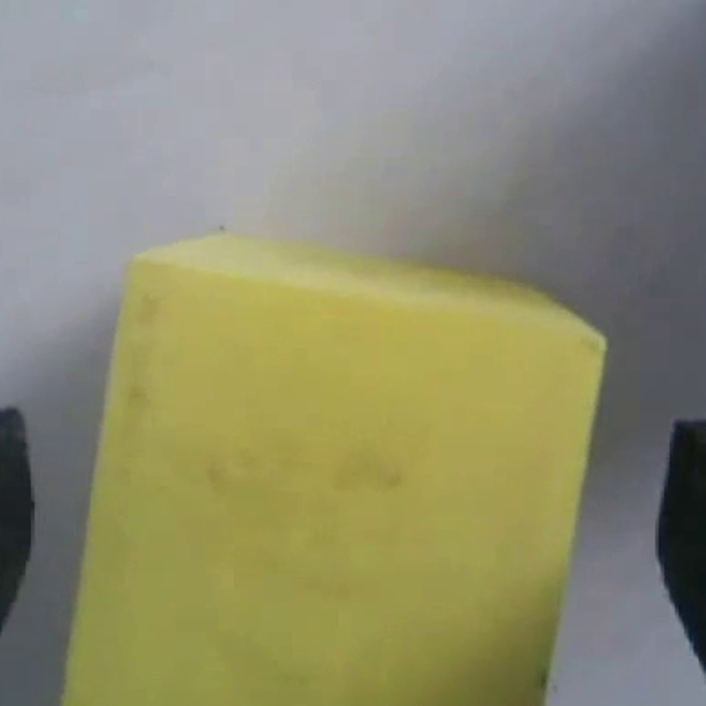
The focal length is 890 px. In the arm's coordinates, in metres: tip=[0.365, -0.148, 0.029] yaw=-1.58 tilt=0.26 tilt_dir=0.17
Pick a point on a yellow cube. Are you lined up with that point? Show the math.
Yellow cube: at (340, 472)
Going straight down, the gripper lands at: (358, 481)
Error right in the image ≈ -0.002 m
Error up in the image ≈ 0.005 m
Image right, in the arm's axes = (cos(yaw), sin(yaw)) = (cos(-1.58), sin(-1.58)) = (-0.009, -1.000)
Image up, in the arm's axes = (-sin(yaw), cos(yaw)) = (1.000, -0.009)
Move = error right * image right + error up * image up = -0.002 * (-0.009, -1.000) + 0.005 * (1.000, -0.009) = (0.005, 0.002) m
Target = tip + move = (0.365, -0.148) + (0.005, 0.002) = (0.370, -0.146) m
Distance to move = sqrt(0.005^2 + 0.002^2) = 0.005 m
Lined up (within 0.02 m)? 0.005 < 0.02, so yes
